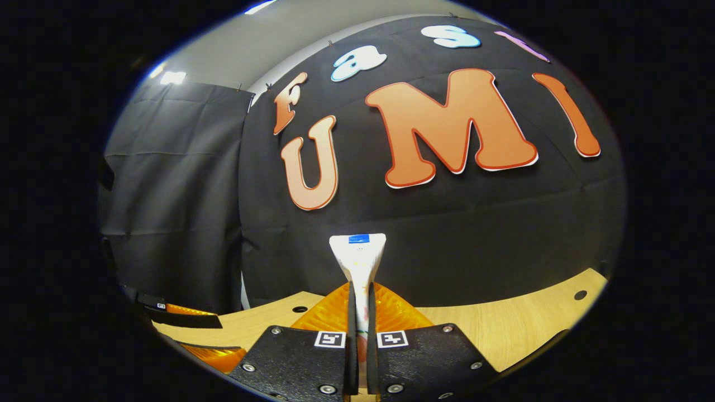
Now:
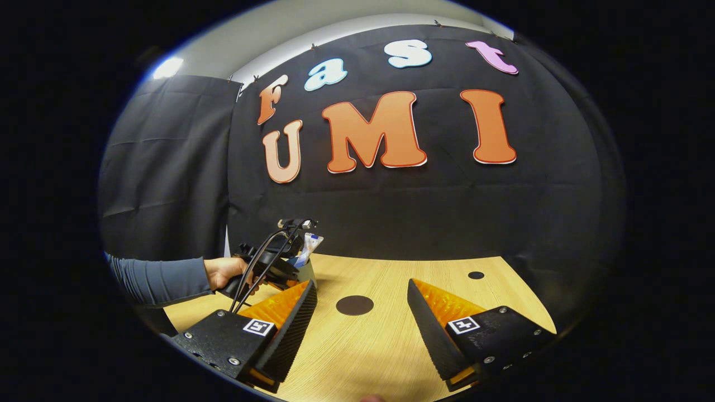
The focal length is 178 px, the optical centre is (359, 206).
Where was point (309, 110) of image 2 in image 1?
[342, 103]
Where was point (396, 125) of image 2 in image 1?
[485, 108]
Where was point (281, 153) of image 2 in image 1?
[307, 166]
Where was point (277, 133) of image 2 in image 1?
[299, 140]
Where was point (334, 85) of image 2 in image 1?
[374, 70]
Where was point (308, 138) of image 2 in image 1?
[347, 138]
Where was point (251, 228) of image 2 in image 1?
[274, 272]
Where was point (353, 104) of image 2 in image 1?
[411, 84]
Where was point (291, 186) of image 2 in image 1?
[326, 214]
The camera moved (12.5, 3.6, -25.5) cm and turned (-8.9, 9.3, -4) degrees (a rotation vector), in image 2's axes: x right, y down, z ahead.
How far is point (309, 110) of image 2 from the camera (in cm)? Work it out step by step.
Match in image 1: (342, 103)
Lens distortion: too large to triangulate
Depth ≈ 64.6 cm
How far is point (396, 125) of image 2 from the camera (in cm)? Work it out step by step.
Match in image 1: (485, 108)
Lens distortion: too large to triangulate
Depth ≈ 50.8 cm
